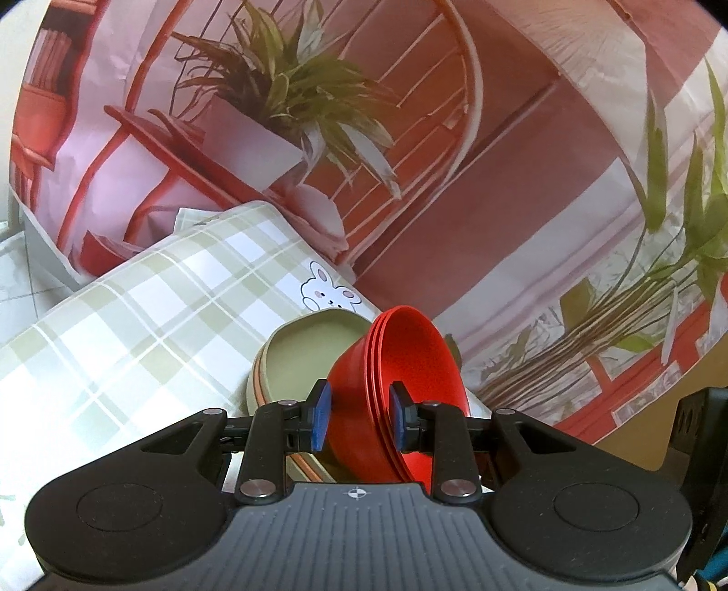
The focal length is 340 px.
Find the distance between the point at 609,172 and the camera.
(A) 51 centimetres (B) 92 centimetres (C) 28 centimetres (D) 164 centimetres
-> C
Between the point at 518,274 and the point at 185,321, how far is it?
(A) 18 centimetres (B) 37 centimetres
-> B
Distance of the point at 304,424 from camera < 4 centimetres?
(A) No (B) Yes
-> A
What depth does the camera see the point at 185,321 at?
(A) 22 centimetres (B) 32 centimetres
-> A
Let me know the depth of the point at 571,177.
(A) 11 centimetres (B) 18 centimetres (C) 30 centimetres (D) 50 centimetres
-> C
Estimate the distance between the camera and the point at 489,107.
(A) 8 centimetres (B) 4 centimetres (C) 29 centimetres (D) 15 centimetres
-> C
